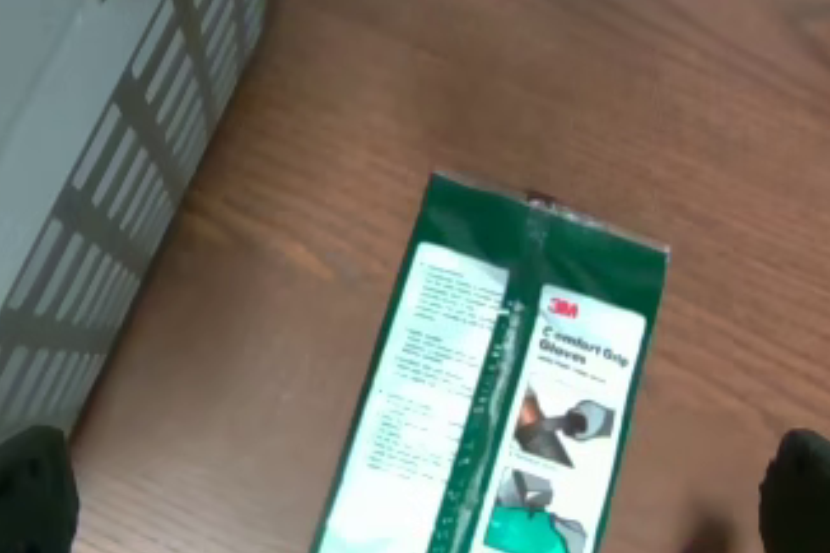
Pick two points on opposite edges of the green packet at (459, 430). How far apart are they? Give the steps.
Physical size ≈ 13.5 cm
Opposite edges: (359, 402), (613, 475)
Size in the image = √((613 − 359)² + (475 − 402)²) = 264 px
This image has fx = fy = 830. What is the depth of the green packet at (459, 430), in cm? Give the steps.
Distance from the camera = focal length × physical size / size in the image = 830 × 13.5 / 264 = 42.4 cm
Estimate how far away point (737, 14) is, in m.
0.504
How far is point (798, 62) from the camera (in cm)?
50.0
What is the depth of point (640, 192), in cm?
46.9
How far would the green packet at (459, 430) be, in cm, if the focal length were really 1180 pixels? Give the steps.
Distance from the camera = focal length × physical size / size in the image = 1180 × 13.5 / 264 = 60.3 cm
